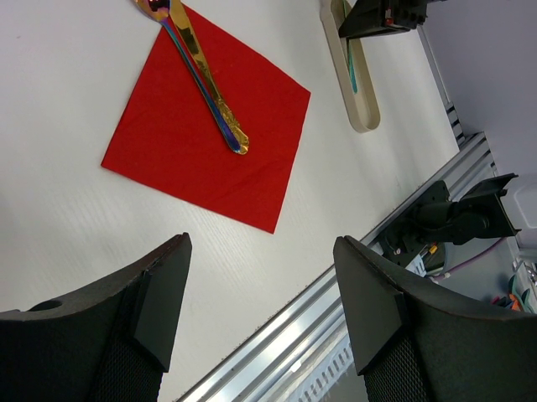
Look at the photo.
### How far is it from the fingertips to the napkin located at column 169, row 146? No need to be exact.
223 millimeters

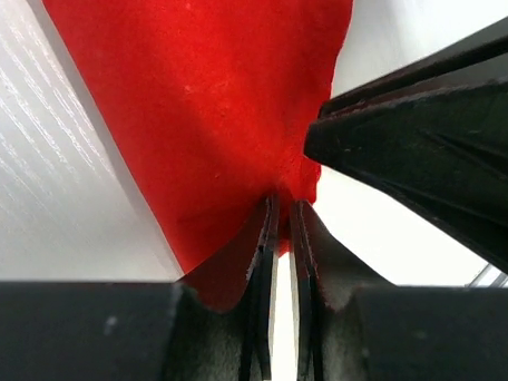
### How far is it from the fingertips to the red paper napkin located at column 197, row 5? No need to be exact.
72 millimeters

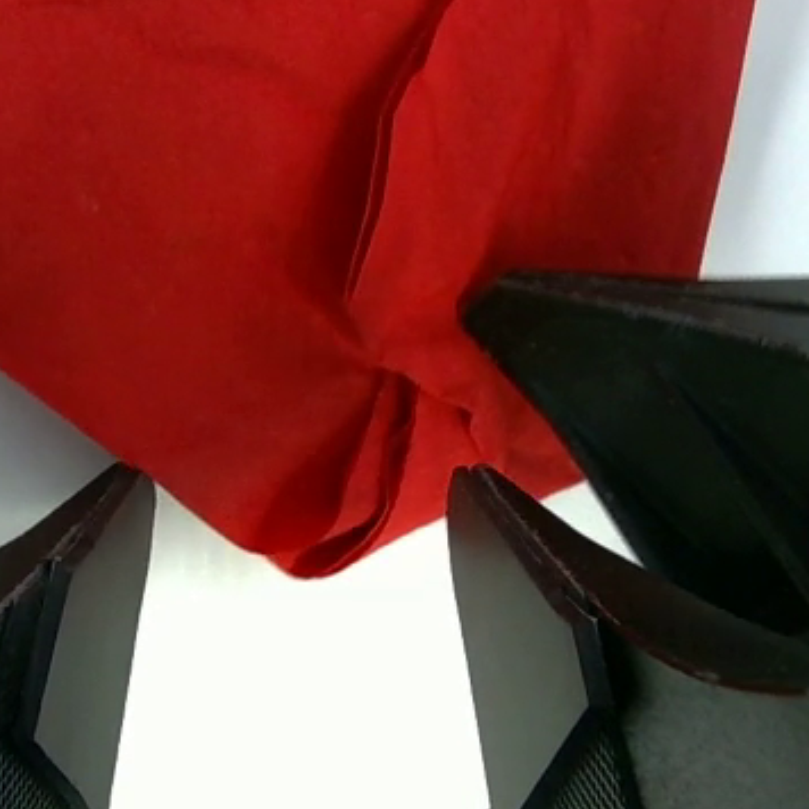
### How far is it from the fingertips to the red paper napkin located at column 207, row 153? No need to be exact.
57 millimeters

